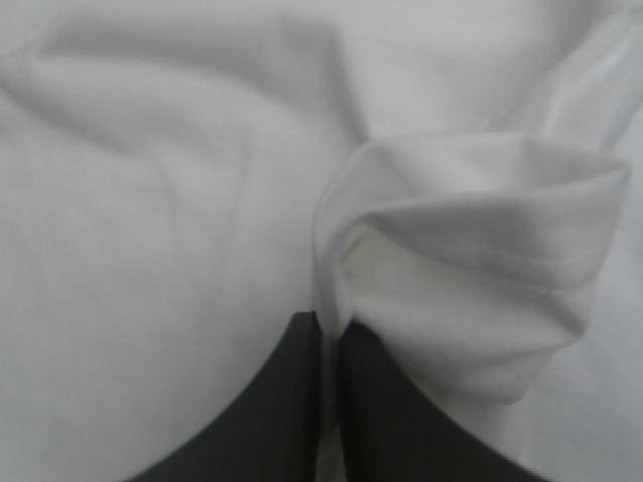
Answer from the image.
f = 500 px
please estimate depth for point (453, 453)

2.6 inches

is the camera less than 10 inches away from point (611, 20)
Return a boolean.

true

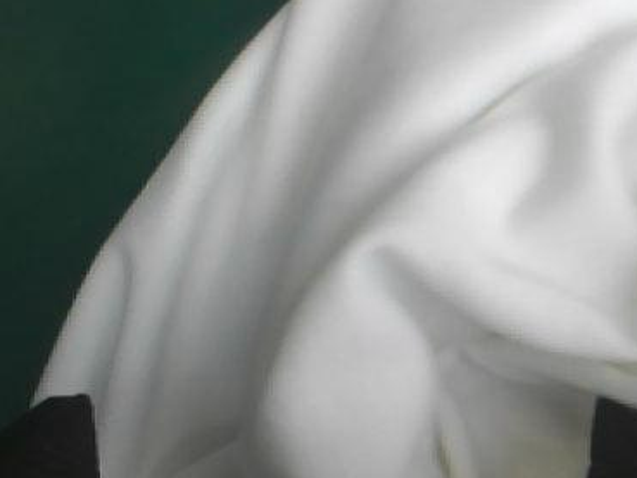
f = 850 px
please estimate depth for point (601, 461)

4.6 inches

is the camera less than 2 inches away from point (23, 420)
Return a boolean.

false

